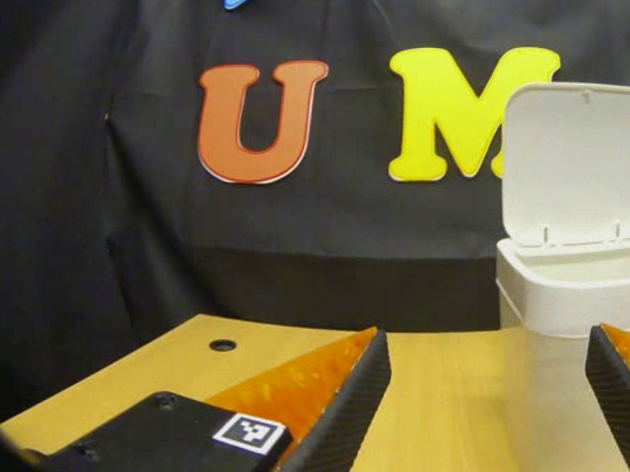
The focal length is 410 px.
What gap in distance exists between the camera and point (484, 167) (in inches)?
26.27

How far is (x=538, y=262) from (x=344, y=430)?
1.050 feet

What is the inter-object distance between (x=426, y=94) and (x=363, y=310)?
1.548ft

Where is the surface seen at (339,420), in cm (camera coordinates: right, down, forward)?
(0.1, 5.9, 10.6)

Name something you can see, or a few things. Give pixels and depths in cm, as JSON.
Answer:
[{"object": "white desktop bin", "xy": [567, 370], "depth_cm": 21.8}]

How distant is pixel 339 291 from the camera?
75.6cm

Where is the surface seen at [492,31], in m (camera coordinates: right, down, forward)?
(0.316, -0.454, 0.634)

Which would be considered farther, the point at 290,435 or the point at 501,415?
the point at 501,415

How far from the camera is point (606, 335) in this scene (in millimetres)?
116

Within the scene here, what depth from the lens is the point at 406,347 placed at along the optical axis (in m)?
0.682

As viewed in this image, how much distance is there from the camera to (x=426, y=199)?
0.699 meters

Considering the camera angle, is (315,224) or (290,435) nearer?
(290,435)

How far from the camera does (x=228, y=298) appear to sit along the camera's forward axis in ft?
2.682

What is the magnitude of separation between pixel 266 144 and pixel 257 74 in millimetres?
165

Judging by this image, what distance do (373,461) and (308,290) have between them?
0.418m

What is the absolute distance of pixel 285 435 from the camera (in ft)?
0.299

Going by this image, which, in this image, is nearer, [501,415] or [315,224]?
[501,415]

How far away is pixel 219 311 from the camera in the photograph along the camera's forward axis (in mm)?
834
